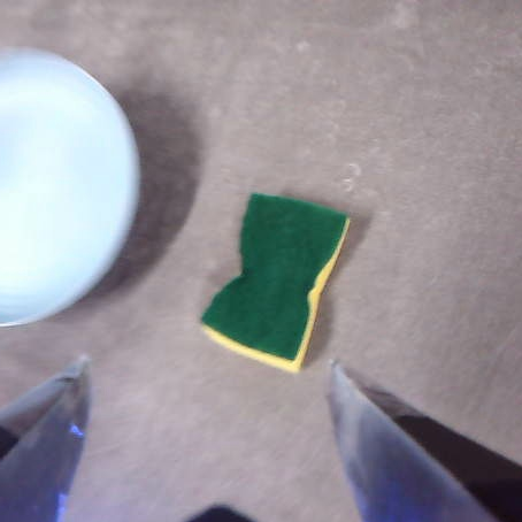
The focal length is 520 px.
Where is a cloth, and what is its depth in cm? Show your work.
Position in the image: (277, 279)
Opposite edges: (247, 355), (300, 199)
Apparent size = sqrt((300 - 247)**2 + (355 - 199)**2) = 165 px
Real size ~ 10.4 cm
Distance = focal length * real size / apparent size = 520 * 10.4 / 165 = 32.8 cm
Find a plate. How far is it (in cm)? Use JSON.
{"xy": [8, 190], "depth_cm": 42.0}
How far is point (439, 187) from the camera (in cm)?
33.5
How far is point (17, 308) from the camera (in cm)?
38.0
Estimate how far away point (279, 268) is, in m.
0.321
